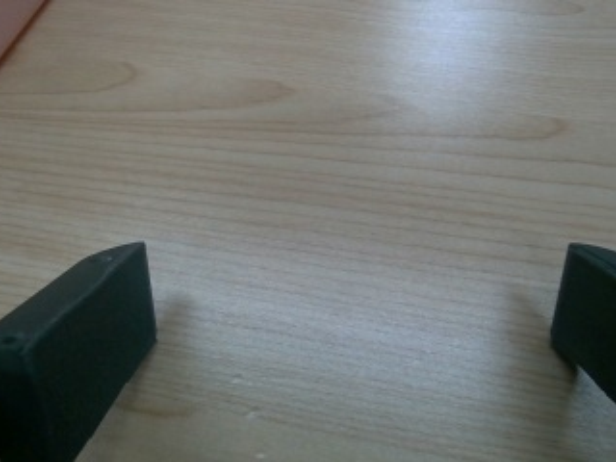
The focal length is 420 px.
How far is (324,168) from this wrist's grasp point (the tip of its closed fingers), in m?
0.026

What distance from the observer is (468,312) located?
0.099 meters

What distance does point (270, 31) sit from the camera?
0.481ft

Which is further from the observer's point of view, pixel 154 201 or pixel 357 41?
pixel 357 41

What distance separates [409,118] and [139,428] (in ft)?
0.356

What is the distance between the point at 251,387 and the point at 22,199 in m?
0.084

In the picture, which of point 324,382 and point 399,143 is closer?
point 324,382

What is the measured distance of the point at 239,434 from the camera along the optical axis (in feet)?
0.293

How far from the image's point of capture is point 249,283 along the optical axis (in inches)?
4.10

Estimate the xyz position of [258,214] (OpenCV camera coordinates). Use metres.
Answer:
(-0.013, -0.004, 0.113)

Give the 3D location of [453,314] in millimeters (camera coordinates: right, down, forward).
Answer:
(35, 20, 99)

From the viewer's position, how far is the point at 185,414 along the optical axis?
0.299ft

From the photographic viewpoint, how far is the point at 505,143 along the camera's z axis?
122mm

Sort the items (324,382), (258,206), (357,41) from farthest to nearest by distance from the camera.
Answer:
1. (357,41)
2. (258,206)
3. (324,382)

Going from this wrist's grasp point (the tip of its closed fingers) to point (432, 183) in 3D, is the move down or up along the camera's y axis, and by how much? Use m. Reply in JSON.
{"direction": "up", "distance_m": 0.020}

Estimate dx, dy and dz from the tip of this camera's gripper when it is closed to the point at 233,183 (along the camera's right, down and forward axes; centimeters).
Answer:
(-3.2, -2.0, 0.5)

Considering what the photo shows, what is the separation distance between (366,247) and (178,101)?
0.076 m

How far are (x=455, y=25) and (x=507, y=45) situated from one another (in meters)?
0.019

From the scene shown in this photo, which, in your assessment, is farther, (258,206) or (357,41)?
(357,41)

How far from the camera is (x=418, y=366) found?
3.70 inches

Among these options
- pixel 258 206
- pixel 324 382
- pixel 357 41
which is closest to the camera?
pixel 324 382

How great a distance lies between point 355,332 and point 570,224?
6.5 centimetres

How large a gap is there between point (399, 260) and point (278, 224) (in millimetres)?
33

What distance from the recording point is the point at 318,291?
4.05 inches

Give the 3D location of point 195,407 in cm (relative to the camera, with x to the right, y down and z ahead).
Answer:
(-2.5, 3.9, 9.2)

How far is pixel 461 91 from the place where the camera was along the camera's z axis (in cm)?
13.2

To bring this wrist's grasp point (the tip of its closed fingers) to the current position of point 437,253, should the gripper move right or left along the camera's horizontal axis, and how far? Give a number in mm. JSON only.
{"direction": "right", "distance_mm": 22}
